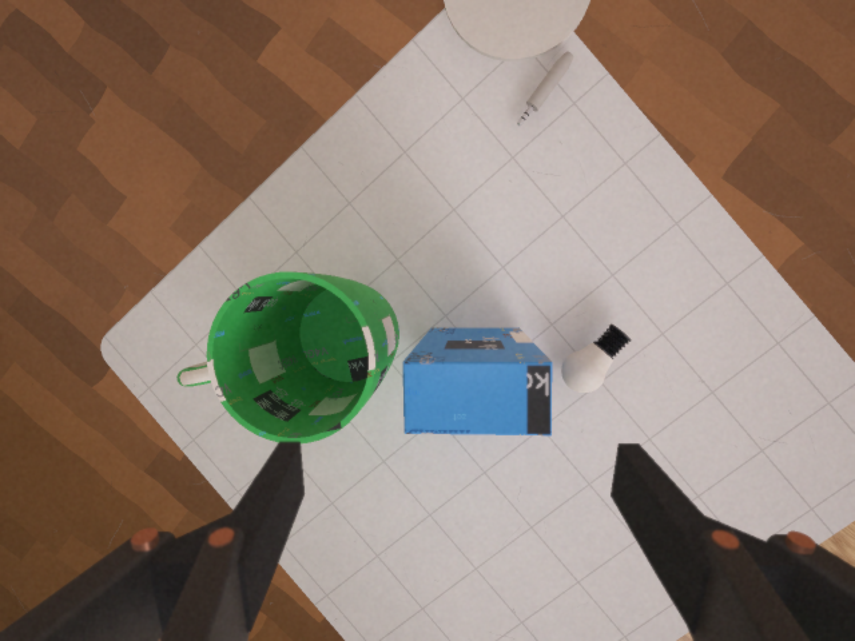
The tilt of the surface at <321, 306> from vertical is 90 deg.
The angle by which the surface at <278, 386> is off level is 88 deg.
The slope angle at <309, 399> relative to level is 87 deg.
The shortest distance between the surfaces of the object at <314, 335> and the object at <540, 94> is 142 mm.
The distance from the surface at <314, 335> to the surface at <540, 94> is 218 mm.
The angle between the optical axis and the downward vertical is 7 deg.
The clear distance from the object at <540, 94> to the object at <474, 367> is 131 mm.
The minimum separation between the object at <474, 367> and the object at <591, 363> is 26 mm.
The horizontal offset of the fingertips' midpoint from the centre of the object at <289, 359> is 85 mm.
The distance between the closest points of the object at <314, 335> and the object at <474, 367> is 17 mm.
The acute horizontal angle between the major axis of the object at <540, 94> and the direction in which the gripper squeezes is 54 deg.
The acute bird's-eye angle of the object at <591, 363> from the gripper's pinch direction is 49 deg.
